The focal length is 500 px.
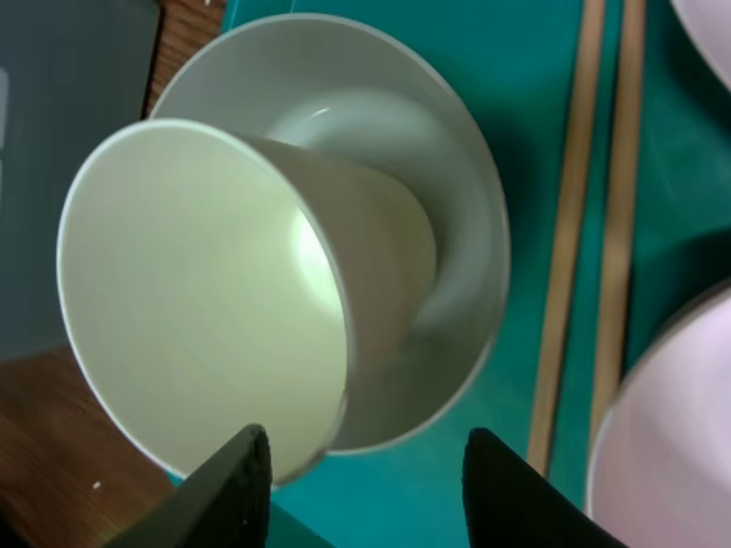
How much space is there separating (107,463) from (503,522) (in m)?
0.27

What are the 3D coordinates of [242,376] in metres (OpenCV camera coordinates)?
(-0.033, 0.027, 0.132)

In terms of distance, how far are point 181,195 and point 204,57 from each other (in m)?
0.04

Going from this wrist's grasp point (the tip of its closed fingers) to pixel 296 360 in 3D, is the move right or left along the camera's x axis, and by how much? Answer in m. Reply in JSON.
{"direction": "left", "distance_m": 0.019}

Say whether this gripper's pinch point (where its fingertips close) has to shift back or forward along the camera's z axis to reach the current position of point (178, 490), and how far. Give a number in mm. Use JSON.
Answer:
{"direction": "back", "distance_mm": 27}

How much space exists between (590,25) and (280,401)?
0.431 feet

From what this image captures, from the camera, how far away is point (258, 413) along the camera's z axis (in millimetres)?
122

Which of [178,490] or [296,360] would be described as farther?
[296,360]

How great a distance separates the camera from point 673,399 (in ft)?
0.44

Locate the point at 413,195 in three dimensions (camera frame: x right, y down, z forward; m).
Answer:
(0.015, -0.025, 0.159)

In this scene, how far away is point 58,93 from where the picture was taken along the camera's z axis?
0.18 metres

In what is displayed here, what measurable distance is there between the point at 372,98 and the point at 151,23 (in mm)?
107

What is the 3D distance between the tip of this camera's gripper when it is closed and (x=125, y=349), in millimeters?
66

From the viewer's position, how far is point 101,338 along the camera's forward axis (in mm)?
117

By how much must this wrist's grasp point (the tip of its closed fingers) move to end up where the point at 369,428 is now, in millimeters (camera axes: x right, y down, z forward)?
(1, 9, 45)

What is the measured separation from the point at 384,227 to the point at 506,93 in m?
0.07

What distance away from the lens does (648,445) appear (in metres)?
0.13

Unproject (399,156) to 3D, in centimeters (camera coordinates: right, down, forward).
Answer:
(1.1, -3.9, 16.3)

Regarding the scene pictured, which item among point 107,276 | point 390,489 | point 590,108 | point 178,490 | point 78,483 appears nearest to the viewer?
point 178,490

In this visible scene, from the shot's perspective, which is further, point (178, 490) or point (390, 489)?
point (390, 489)

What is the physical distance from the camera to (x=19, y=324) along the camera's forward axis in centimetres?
20.9

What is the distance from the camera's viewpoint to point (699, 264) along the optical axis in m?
0.14

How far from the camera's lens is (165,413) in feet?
0.38

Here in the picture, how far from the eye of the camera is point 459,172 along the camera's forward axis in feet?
0.51

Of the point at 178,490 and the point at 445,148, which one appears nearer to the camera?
the point at 178,490

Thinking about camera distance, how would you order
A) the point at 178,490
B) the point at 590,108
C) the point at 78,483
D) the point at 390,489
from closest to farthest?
the point at 178,490 → the point at 590,108 → the point at 390,489 → the point at 78,483

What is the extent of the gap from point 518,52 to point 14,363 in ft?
1.04
